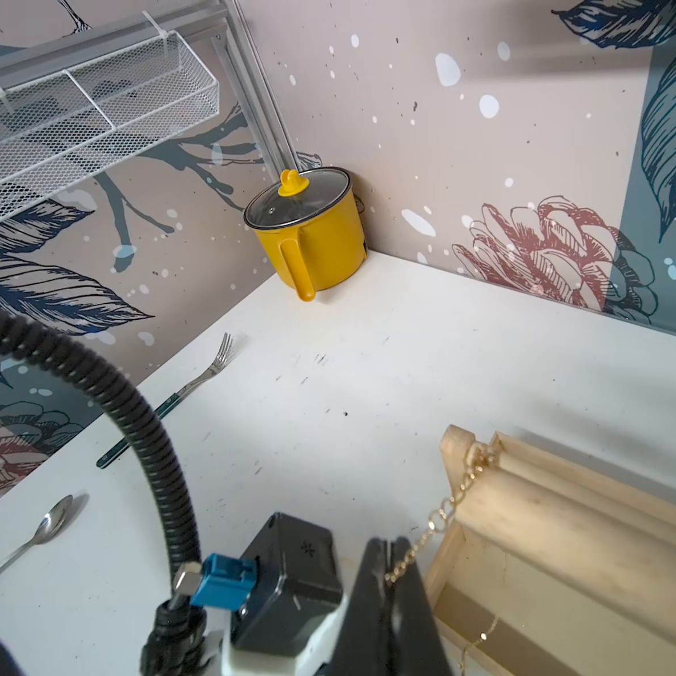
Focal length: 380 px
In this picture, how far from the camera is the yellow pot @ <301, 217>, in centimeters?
I'd say 53.0 centimeters.
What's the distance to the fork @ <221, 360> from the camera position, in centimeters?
Roughly 55.7 centimeters.
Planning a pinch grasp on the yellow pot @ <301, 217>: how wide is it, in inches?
Around 5.9 inches, I'd say.
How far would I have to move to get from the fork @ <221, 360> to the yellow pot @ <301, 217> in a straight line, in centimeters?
approx 22.3 centimeters
